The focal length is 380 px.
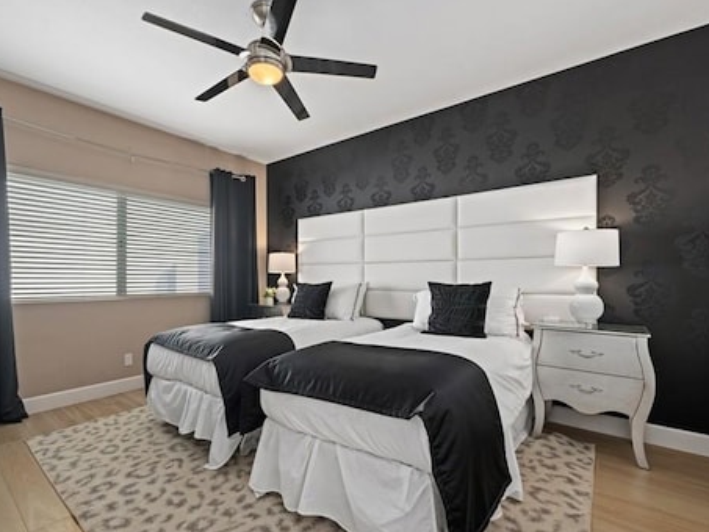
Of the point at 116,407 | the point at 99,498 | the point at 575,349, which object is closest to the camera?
the point at 99,498

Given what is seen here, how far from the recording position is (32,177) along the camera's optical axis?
303cm

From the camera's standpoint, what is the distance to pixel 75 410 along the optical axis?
298cm

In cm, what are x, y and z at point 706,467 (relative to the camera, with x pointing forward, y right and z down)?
(242, 205, 120)

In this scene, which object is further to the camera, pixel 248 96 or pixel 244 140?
pixel 244 140

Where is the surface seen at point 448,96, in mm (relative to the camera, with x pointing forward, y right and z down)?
(3563, 787, -1467)

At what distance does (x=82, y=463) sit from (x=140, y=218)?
2.46 m

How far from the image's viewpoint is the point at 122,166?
3.66 m

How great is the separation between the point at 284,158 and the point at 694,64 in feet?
12.6

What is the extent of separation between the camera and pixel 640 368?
2372mm

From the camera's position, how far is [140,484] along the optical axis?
1.93m

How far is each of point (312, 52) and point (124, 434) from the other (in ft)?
9.97

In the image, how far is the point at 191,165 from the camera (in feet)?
14.1

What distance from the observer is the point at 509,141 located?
3.40m

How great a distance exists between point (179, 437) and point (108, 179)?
256 centimetres

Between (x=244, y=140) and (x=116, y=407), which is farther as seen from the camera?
(x=244, y=140)

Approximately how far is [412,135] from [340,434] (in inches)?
123

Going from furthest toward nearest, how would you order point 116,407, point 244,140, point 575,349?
1. point 244,140
2. point 116,407
3. point 575,349

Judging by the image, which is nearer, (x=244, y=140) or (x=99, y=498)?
(x=99, y=498)

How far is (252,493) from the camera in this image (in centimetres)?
189

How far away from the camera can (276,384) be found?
1.85m

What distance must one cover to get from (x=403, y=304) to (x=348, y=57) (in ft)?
7.11

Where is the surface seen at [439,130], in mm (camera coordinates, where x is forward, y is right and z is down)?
(3794, 758, -1253)
